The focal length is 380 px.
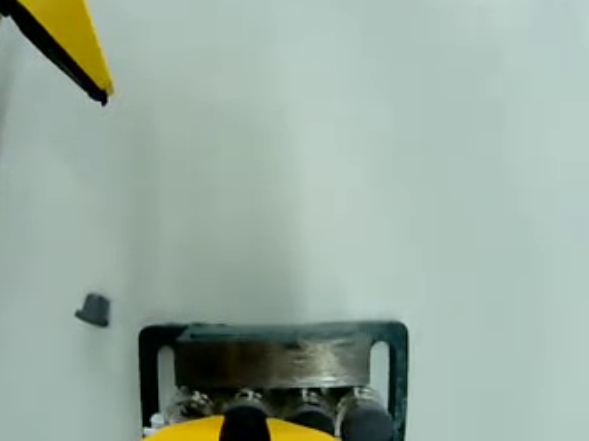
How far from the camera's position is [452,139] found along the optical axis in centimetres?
21.0

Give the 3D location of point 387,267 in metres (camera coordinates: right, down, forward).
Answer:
(0.049, 0.024, 0.193)

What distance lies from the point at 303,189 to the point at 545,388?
0.647 feet

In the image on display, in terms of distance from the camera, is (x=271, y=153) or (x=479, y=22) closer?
(x=271, y=153)

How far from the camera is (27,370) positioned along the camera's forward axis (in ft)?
0.556

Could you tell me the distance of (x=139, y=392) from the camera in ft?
0.566

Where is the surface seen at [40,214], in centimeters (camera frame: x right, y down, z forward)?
(-15.1, -0.6, 18.9)

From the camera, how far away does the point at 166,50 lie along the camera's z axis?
21.4 centimetres

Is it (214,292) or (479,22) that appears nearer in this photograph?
(214,292)

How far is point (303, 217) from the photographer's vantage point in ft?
0.643

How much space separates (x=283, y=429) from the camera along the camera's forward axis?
0.089m

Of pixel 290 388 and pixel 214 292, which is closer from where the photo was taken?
pixel 290 388

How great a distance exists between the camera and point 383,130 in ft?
0.684

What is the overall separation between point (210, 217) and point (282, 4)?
153 mm

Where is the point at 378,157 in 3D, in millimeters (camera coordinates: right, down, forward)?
(47, -35, 205)

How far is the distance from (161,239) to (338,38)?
0.165 m

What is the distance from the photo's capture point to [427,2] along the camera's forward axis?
23.3cm

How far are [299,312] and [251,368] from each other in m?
0.053

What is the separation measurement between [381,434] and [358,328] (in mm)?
70

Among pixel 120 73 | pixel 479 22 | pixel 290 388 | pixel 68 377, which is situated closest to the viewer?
pixel 290 388

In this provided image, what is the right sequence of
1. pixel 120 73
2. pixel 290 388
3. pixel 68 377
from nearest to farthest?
pixel 290 388, pixel 68 377, pixel 120 73

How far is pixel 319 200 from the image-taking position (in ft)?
0.651

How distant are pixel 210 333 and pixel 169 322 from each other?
0.038 m
